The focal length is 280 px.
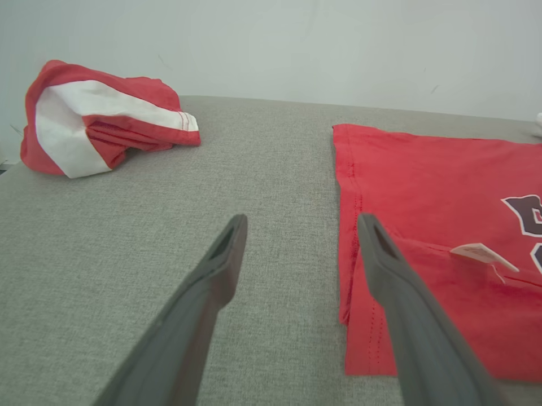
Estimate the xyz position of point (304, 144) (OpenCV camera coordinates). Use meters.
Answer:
(0.036, -0.065, 0.302)

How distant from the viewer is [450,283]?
0.523 feet

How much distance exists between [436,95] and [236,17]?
439 millimetres

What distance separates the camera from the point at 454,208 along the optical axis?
0.214m

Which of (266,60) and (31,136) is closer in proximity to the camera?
(31,136)

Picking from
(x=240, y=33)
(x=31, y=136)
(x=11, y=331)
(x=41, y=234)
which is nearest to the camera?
(x=11, y=331)

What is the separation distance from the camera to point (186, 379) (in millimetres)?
61

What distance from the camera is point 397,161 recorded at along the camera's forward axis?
262 mm

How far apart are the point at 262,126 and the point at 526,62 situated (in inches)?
22.69

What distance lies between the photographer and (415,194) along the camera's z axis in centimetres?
22.7

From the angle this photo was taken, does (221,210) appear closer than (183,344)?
No

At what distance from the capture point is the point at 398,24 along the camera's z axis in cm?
50.1

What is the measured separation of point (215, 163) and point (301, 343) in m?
0.188

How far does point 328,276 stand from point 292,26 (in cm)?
53.0

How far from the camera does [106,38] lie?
1.975 feet

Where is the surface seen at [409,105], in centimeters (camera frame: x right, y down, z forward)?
(30.3, -21.5, 57.6)

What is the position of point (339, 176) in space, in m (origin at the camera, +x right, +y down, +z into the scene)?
(0.062, -0.024, 0.242)

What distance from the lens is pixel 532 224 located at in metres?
0.198

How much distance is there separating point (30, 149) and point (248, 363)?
269 millimetres

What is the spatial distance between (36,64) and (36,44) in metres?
0.044

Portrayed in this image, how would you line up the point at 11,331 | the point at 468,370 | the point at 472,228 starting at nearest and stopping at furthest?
the point at 468,370 < the point at 11,331 < the point at 472,228

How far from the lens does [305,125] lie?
34.2 centimetres
